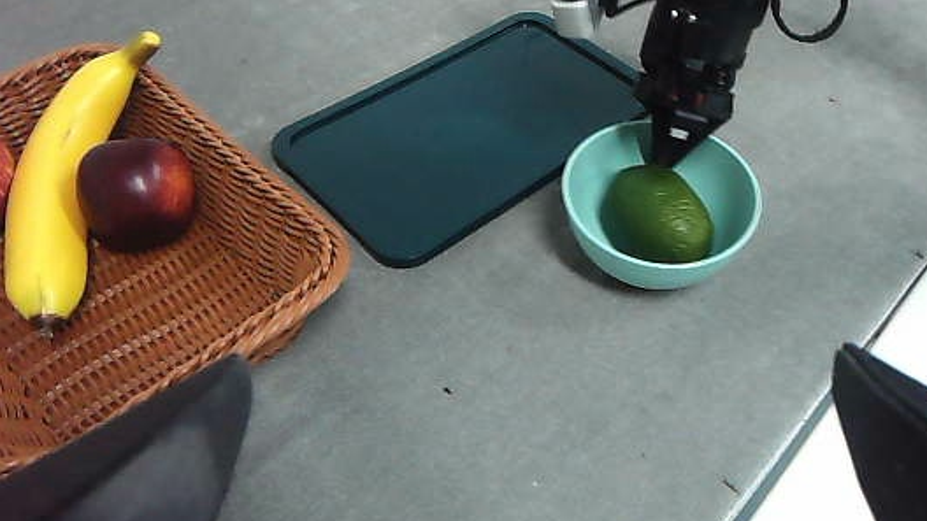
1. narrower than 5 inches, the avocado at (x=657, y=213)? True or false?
True.
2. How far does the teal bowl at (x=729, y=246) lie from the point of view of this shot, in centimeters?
~48.2 centimeters.
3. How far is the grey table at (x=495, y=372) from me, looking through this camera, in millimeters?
~456 millimeters.
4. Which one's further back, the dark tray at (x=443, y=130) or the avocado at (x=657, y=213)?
The dark tray.
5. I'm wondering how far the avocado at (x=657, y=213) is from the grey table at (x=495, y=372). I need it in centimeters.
~13.5 centimeters.
